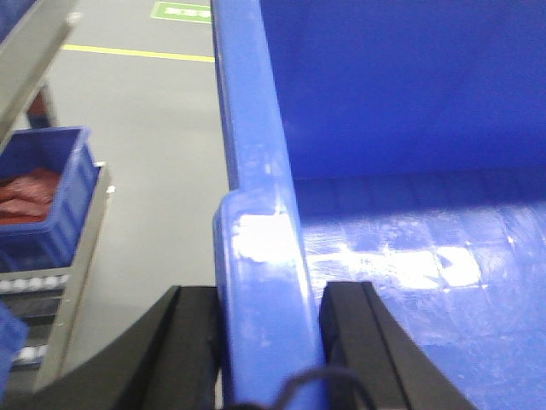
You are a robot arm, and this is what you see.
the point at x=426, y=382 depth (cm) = 7.3
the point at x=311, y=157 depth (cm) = 28.4
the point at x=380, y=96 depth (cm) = 25.4
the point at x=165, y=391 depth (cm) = 7.6
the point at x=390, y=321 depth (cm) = 9.2
